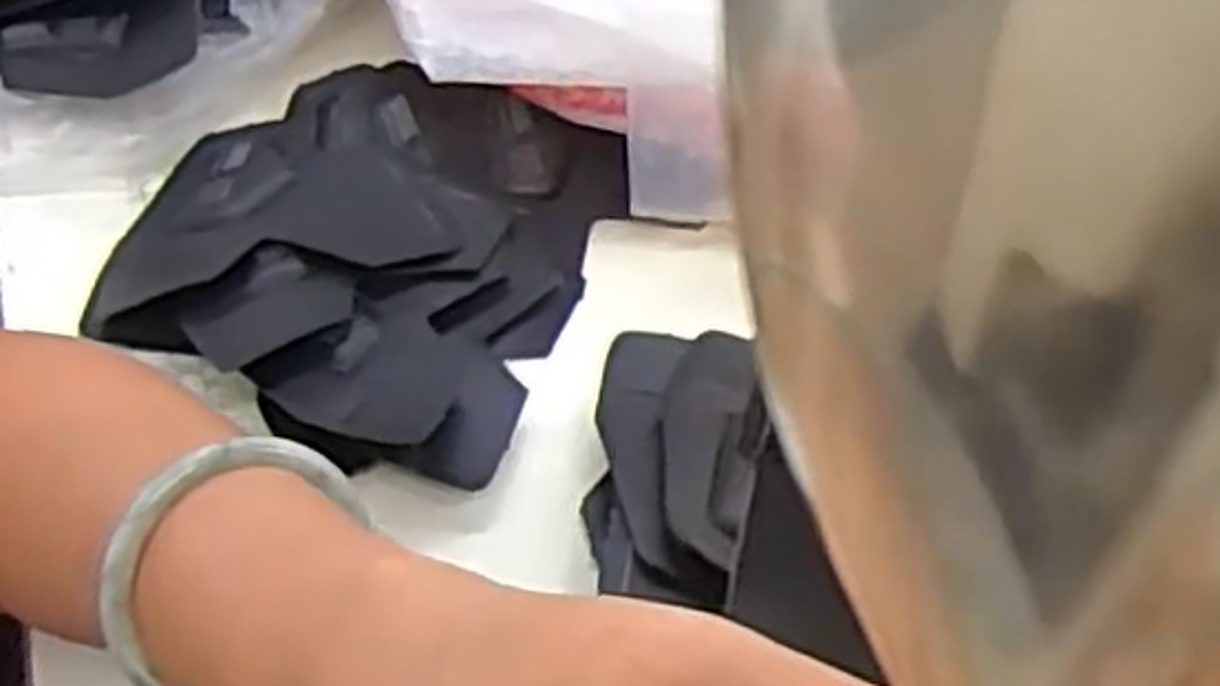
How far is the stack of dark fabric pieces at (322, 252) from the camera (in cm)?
51.9
